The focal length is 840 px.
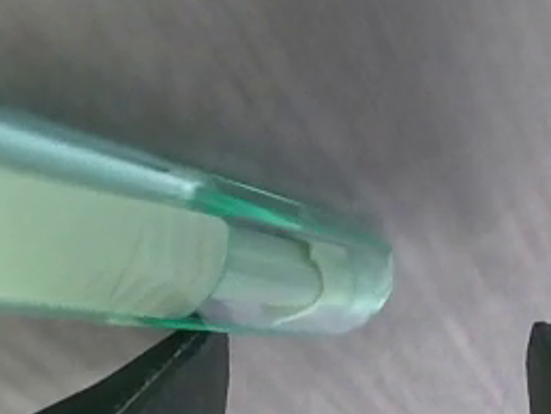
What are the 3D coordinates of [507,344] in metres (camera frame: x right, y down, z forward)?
(0.054, 0.032, 0.190)

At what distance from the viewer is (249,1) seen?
11.8 centimetres

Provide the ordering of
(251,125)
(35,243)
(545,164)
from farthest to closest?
(545,164), (251,125), (35,243)

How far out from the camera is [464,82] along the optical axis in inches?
5.45

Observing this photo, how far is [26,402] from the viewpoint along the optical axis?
0.152 meters

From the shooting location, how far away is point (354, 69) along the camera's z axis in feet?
0.427

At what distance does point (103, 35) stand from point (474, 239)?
84 millimetres

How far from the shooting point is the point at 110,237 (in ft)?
0.375

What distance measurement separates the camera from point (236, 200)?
13.0cm

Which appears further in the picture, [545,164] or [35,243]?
[545,164]

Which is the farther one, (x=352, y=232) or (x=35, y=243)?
(x=352, y=232)

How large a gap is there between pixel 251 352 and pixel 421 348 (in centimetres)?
4.0

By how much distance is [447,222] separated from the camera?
0.158m

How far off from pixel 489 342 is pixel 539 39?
77mm

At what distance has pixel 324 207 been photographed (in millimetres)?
146

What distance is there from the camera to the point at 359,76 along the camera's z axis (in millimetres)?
131

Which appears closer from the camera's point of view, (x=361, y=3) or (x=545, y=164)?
(x=361, y=3)

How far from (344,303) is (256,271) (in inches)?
0.90

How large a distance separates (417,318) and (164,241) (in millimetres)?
73

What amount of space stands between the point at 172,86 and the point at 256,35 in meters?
0.014

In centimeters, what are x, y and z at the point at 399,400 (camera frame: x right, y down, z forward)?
(2.9, 4.4, 19.0)

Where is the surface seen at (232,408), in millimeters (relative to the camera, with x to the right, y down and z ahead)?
(-8, 41, 171)

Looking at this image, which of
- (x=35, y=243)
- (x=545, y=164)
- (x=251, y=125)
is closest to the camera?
(x=35, y=243)
